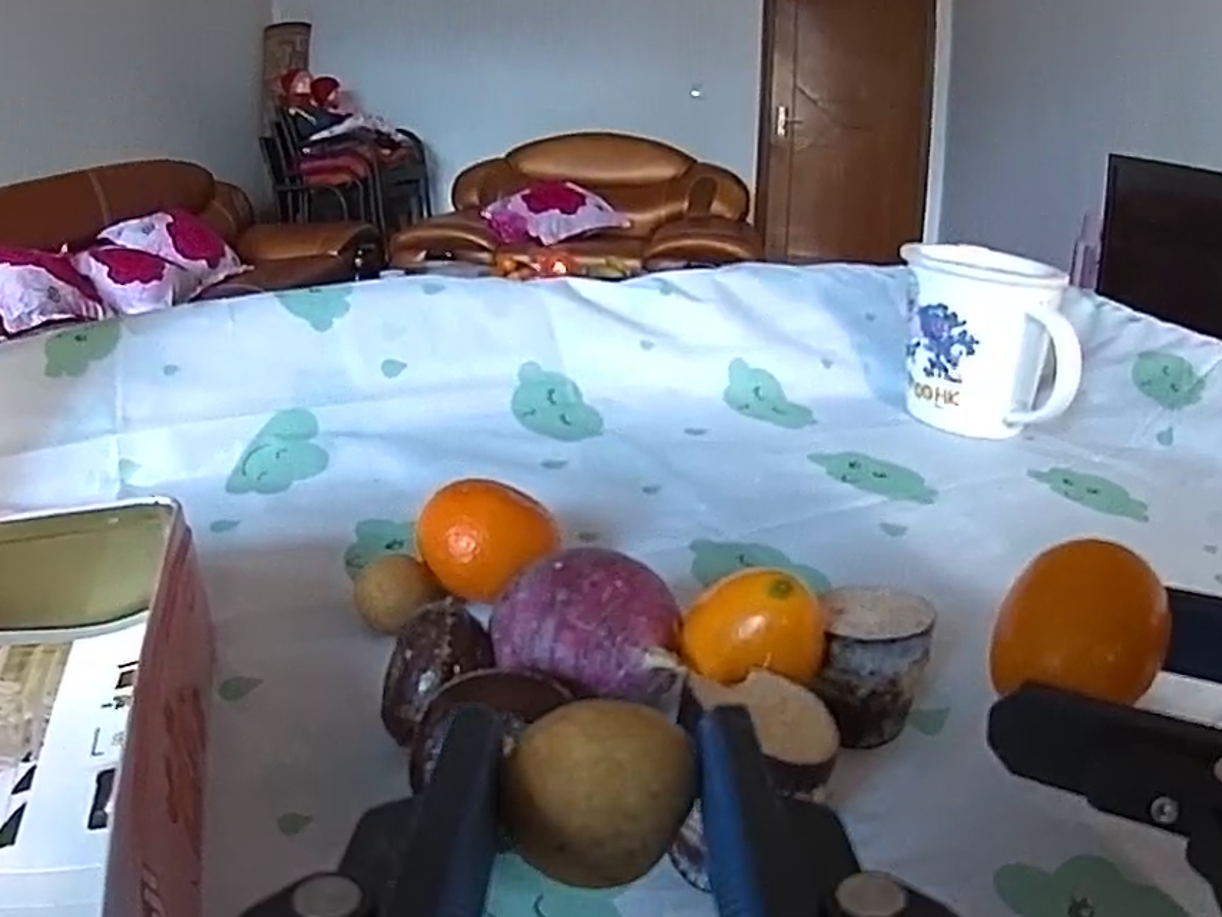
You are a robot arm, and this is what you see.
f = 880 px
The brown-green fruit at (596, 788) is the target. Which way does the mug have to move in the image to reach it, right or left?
Left
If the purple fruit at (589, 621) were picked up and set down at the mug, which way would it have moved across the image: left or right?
Right
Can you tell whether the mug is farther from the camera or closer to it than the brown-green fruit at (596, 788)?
Farther
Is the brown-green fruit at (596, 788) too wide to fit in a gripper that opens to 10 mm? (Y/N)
Y
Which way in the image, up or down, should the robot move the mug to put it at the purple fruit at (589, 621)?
Down
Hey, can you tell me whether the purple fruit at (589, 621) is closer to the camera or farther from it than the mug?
Closer
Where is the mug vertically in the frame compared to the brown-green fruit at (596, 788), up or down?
Up
